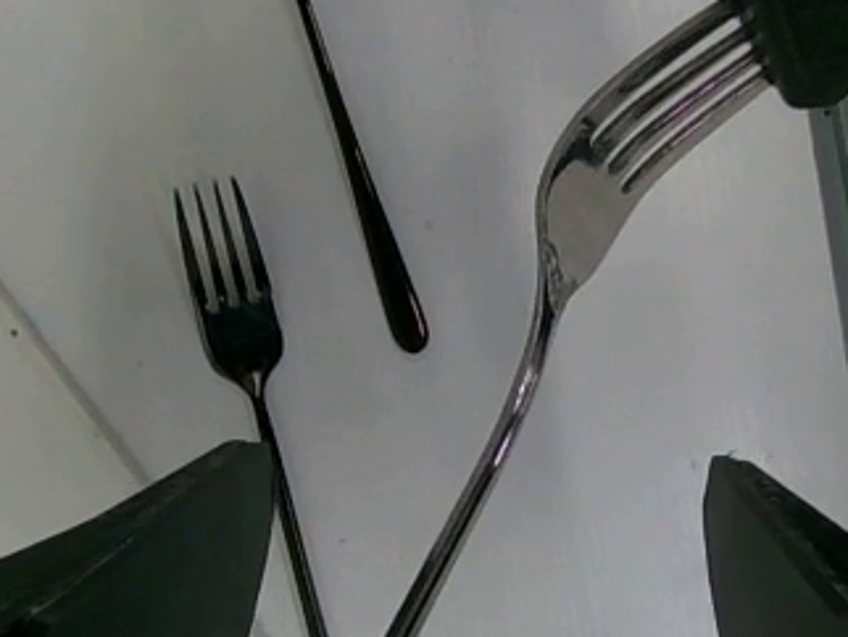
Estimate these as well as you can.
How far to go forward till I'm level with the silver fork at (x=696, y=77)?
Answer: 5.7 centimeters.
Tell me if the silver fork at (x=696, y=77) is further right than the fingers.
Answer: Yes.
